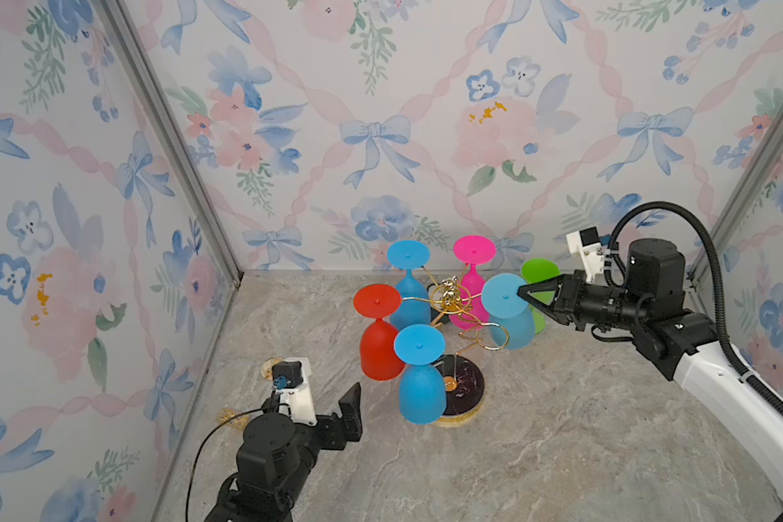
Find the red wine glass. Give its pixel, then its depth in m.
(377, 301), 0.773 m
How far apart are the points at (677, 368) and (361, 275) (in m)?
0.832
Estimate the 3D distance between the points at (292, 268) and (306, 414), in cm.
70.1
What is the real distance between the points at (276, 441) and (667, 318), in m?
0.498
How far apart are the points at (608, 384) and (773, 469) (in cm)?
55.4
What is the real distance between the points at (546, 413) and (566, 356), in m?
0.154
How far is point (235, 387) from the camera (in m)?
1.030
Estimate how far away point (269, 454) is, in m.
0.529
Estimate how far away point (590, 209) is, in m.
1.127
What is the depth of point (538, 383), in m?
1.036
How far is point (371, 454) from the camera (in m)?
0.936
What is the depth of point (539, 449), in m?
0.945
